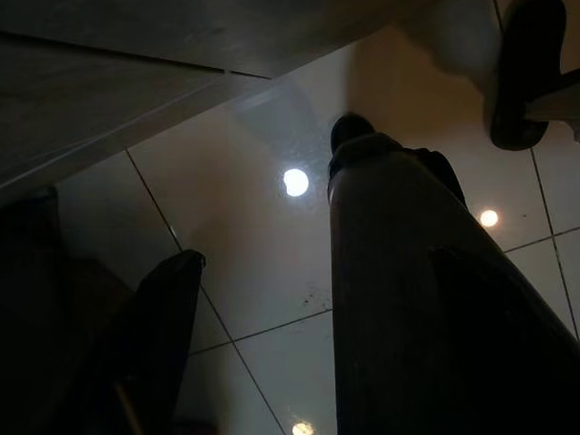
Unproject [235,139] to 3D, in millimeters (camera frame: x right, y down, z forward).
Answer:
(-80, -115, 570)

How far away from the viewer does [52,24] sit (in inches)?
3.94

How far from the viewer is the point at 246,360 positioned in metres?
0.705

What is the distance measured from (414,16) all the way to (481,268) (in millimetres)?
500

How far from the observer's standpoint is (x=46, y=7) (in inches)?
3.70

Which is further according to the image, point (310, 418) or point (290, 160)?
point (310, 418)

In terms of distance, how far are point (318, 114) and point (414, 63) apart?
14.4 centimetres

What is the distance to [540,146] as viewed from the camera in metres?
0.541

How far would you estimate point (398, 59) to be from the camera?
1.686 feet

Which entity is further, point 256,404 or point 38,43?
point 256,404

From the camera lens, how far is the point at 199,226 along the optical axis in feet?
2.052

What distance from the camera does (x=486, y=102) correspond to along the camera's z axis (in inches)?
20.78

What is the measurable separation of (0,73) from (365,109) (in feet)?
1.574

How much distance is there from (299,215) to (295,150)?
102 millimetres

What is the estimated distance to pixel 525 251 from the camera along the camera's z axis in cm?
59.1

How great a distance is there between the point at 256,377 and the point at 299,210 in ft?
1.095

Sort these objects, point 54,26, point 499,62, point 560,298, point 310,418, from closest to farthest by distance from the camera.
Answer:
point 54,26
point 499,62
point 560,298
point 310,418

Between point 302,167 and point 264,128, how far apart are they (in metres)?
0.080

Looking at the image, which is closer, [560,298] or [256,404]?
[560,298]

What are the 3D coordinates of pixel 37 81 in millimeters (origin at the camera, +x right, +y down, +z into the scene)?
(-84, -45, 128)

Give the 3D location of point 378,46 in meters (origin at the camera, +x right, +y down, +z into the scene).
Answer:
(0.118, -0.227, 0.509)

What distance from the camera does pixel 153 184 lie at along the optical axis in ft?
1.989

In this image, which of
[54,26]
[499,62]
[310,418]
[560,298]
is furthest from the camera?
[310,418]
